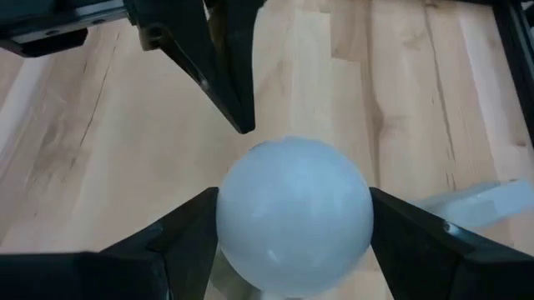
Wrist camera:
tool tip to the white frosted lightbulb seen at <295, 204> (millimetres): 22
